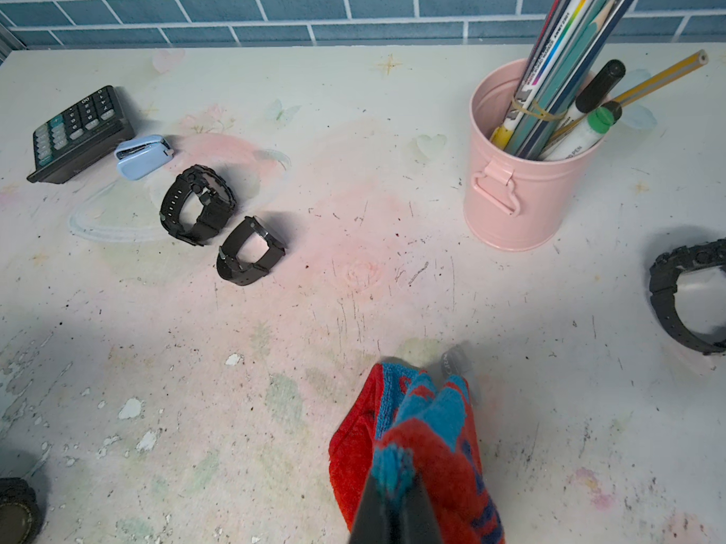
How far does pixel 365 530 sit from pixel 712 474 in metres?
0.313

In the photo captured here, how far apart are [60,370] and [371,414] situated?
1.054 ft

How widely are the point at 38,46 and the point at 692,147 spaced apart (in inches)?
38.76

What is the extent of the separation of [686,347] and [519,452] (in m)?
0.159

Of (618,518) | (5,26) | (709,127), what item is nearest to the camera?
(618,518)

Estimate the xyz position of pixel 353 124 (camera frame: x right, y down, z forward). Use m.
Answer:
(-0.010, -0.166, 0.437)

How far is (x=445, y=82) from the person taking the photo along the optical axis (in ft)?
1.429

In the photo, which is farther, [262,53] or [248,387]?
[262,53]

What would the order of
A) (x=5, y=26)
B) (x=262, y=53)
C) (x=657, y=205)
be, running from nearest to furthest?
(x=657, y=205), (x=262, y=53), (x=5, y=26)

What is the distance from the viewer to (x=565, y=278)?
31.4cm

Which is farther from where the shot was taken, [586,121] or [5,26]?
[5,26]

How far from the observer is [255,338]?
1.144 feet

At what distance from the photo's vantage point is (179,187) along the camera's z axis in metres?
0.414

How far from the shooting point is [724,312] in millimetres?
277

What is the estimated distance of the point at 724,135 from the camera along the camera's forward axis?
13.39 inches

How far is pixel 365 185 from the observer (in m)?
0.397

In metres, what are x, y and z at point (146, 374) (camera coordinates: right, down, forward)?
(-0.205, 0.092, 0.354)

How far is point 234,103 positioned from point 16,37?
0.484 metres

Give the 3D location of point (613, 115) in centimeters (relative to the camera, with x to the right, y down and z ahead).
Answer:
(15.8, -9.2, 21.7)

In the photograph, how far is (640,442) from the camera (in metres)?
0.254

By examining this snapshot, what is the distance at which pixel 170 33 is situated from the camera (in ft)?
1.925

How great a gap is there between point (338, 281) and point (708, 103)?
1.403 ft
